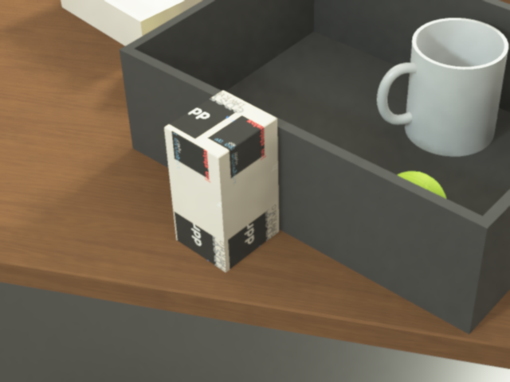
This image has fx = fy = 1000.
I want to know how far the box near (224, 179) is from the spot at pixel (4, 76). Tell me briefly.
Straight line: 425 millimeters.

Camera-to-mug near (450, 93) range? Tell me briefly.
It's 953 millimeters away.

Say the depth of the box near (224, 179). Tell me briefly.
The depth is 823 millimeters.

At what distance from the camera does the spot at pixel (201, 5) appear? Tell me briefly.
The depth is 1010 millimeters.

